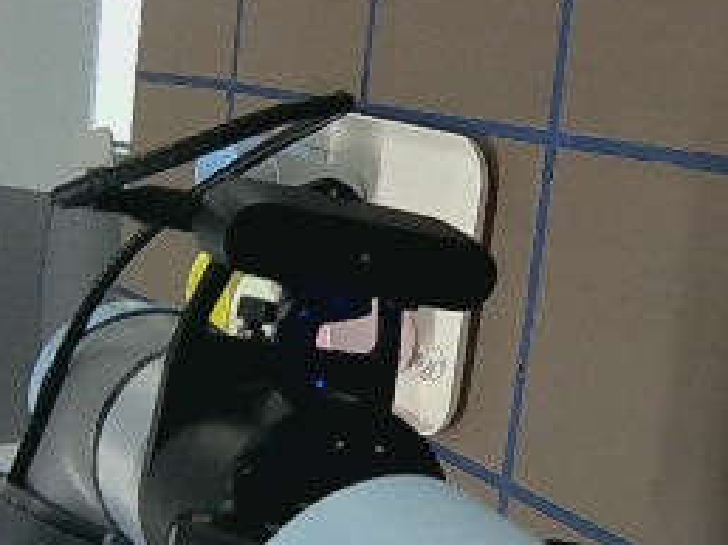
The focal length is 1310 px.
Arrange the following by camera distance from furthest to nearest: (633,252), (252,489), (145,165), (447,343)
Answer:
(447,343)
(633,252)
(145,165)
(252,489)

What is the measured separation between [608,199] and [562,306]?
8.0 cm

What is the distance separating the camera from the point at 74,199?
0.351m

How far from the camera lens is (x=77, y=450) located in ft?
1.438

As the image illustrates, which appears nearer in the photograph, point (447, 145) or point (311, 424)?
point (311, 424)

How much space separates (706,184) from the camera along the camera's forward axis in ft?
2.418

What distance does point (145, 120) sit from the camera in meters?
1.428

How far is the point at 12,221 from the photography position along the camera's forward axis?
7.136ft

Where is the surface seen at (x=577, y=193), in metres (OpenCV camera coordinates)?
(0.136, -0.051, 0.833)

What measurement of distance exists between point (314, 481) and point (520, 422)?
0.547m

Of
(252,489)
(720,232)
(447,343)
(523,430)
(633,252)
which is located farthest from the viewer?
(447,343)

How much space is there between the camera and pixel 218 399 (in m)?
0.382

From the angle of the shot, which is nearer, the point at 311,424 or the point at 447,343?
the point at 311,424

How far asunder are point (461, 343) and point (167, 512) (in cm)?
58.1

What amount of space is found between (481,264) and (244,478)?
9.3 cm

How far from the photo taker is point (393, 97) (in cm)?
101.9

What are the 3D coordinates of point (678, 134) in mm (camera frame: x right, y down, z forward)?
(184, -81, 757)

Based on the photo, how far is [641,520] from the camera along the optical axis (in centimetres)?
77.9

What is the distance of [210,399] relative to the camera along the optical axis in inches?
15.07

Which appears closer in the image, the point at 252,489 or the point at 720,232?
the point at 252,489

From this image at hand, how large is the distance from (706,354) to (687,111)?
0.141m

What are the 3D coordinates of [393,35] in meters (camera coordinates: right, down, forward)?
(0.023, -0.184, 1.020)

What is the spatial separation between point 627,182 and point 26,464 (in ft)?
1.469
